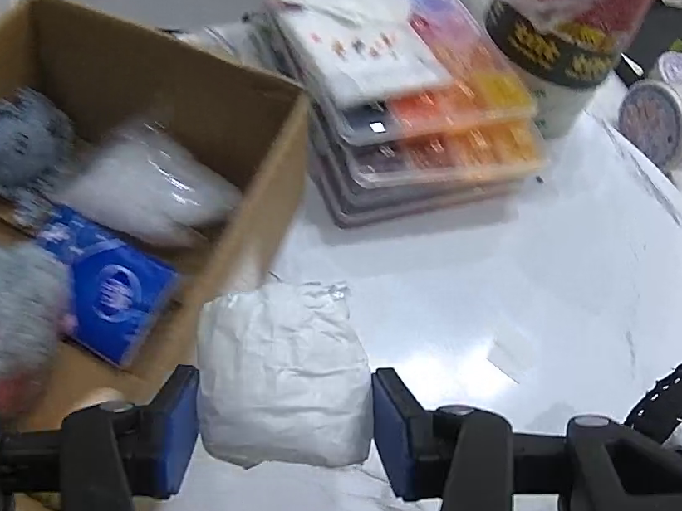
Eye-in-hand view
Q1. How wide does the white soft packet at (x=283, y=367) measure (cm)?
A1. roughly 3.9 centimetres

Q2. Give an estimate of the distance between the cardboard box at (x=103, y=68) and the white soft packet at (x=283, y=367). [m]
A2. roughly 0.218 metres

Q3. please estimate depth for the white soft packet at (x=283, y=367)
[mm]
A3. roughly 137 millimetres

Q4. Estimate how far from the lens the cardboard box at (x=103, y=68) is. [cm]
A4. roughly 29.8 centimetres

